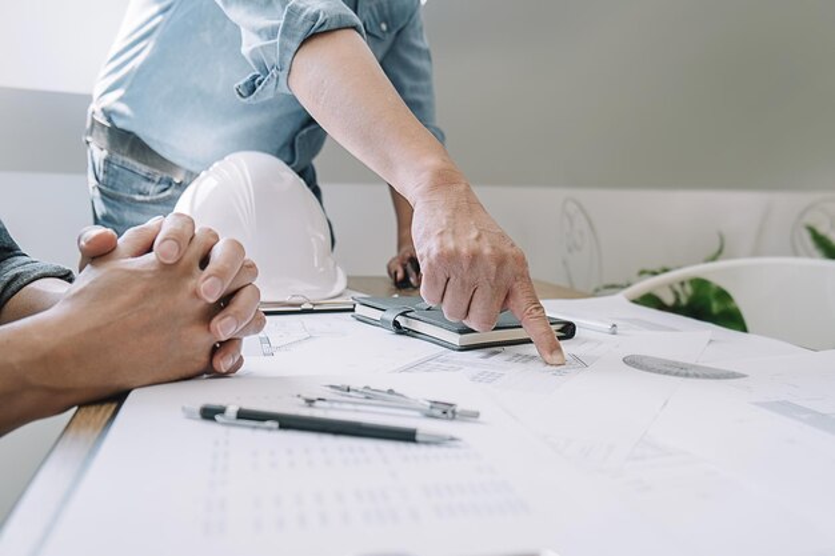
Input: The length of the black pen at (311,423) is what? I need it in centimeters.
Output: 15
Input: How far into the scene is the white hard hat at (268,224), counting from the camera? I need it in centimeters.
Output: 114
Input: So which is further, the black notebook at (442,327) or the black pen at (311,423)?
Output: black notebook
